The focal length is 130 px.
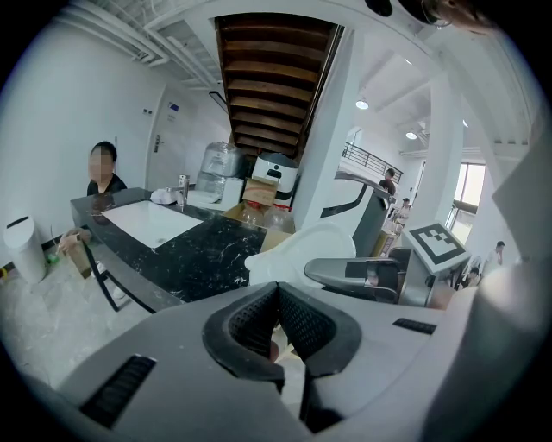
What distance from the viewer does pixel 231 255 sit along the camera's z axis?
0.397 metres

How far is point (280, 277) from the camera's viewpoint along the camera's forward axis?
5.92 inches

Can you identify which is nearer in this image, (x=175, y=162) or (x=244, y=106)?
(x=244, y=106)

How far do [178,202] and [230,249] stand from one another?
0.482m

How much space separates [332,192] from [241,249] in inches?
39.09

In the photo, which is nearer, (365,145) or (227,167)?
(227,167)

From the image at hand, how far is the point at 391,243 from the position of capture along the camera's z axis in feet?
3.778

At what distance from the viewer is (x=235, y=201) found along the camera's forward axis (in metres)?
1.292

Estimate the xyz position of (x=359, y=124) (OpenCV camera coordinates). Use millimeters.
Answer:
(3656, -4170, 4435)

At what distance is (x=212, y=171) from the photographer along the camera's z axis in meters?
1.569

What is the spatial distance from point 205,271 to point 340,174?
1235 mm

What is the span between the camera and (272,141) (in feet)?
7.558

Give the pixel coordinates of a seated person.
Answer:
[103,176]

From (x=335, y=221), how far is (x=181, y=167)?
3.335 m

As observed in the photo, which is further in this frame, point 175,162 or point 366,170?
point 366,170

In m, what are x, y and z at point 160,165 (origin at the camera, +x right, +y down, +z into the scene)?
(-2.295, -1.078, 1.995)

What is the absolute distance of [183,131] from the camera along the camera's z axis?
2184 millimetres

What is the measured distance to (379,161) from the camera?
213.36 inches
